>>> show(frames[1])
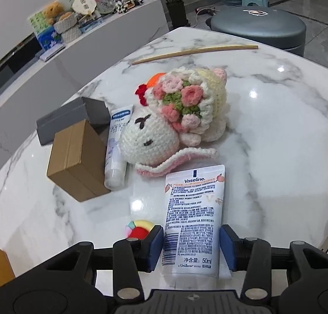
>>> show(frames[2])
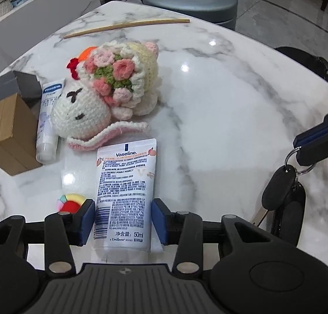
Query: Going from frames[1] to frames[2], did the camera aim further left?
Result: No.
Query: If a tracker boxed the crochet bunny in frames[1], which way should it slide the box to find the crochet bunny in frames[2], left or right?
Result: Left.
